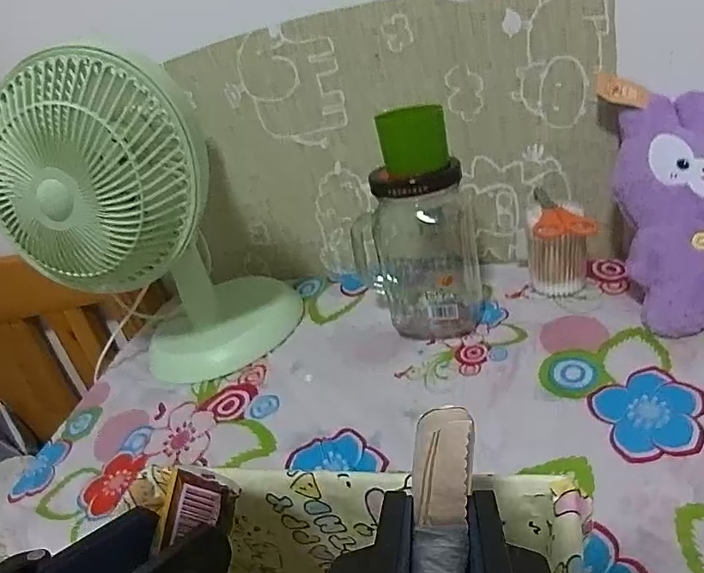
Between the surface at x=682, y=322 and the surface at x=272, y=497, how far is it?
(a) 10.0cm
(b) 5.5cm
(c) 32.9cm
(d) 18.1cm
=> (c) 32.9cm
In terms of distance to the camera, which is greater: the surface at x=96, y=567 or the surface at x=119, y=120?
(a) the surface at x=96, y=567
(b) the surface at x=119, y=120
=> (b) the surface at x=119, y=120
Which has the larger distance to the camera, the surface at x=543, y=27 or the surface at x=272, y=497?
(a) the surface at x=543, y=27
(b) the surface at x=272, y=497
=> (a) the surface at x=543, y=27
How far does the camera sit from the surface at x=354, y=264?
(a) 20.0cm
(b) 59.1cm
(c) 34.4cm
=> (b) 59.1cm
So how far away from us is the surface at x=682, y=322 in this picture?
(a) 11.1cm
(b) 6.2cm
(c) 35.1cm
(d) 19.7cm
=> (c) 35.1cm
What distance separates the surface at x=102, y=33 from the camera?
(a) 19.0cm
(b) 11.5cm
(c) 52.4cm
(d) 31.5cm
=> (c) 52.4cm
